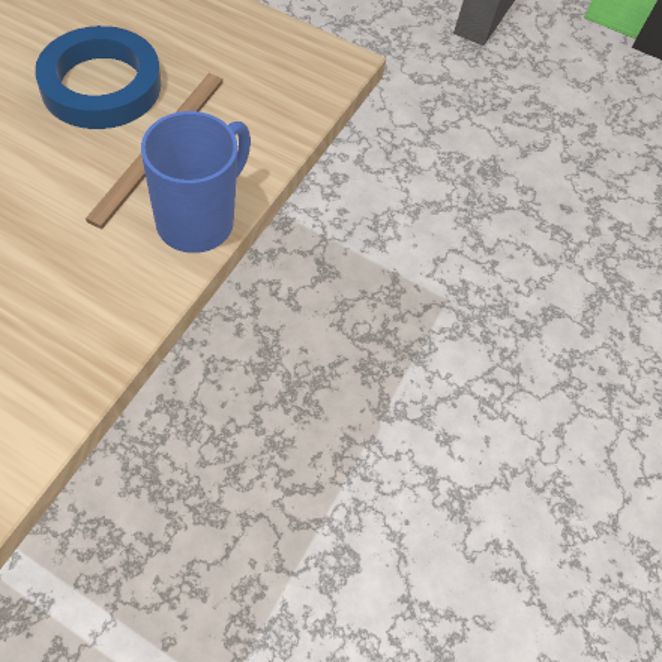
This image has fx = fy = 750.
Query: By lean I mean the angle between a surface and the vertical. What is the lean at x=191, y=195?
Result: approximately 1 deg
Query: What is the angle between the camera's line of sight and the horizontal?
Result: approximately 61 deg
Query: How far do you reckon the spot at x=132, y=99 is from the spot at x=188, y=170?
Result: approximately 10 centimetres
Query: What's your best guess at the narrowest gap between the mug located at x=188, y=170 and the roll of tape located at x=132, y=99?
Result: approximately 10 centimetres
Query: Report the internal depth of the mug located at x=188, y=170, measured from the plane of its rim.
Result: approximately 9 centimetres
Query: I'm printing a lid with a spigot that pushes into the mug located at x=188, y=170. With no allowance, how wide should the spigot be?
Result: approximately 7 centimetres
